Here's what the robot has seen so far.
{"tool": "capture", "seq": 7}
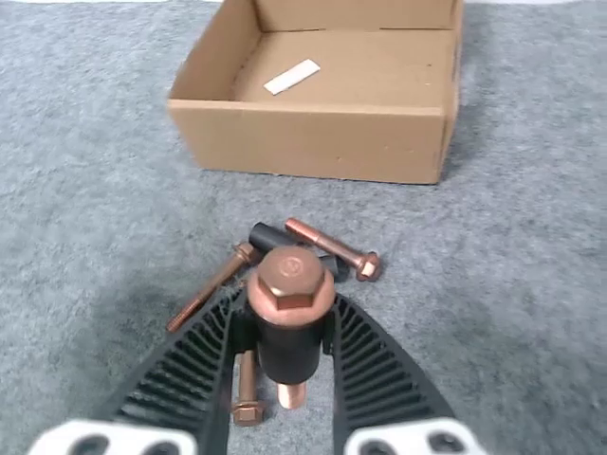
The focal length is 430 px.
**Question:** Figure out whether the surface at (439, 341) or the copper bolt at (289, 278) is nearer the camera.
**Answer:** copper bolt at (289, 278)

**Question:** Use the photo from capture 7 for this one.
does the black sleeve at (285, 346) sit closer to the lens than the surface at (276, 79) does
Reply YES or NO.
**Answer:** YES

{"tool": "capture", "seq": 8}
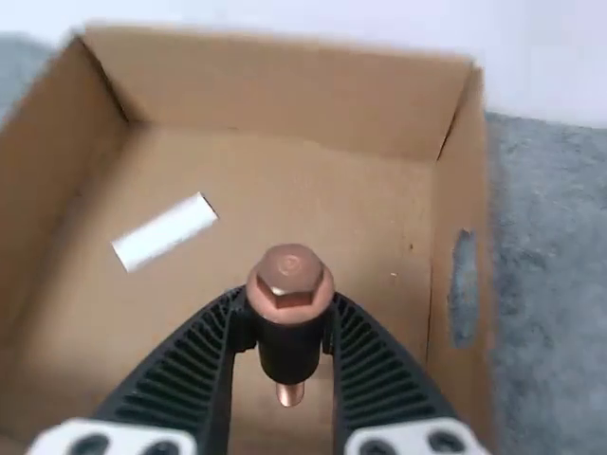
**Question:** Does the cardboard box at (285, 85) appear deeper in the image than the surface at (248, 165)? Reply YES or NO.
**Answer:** NO

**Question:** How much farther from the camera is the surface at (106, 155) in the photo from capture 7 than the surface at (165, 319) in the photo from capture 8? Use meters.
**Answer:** 0.171

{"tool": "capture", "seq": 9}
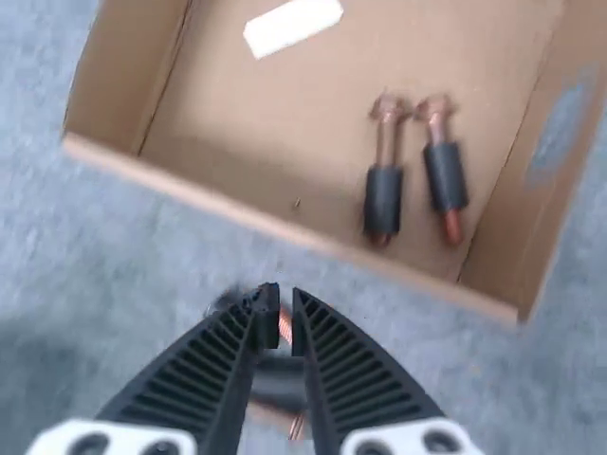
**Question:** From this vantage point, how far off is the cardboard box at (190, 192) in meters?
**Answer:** 0.158

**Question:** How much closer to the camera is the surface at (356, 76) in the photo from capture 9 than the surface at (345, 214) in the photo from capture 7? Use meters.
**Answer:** 0.074

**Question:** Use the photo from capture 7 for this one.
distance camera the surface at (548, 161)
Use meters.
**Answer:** 0.299

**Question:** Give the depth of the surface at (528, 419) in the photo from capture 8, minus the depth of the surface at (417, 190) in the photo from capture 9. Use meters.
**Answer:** -0.050

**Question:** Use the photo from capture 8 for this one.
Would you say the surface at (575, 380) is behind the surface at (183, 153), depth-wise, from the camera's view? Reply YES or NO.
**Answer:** NO

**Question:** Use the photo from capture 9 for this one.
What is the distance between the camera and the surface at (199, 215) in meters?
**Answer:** 0.226

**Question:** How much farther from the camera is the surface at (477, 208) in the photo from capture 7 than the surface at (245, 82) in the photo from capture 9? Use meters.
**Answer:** 0.062

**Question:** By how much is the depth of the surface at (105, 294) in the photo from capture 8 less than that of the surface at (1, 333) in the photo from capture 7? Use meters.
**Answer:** 0.085

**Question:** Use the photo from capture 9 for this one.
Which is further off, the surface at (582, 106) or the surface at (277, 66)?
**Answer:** surface at (277, 66)

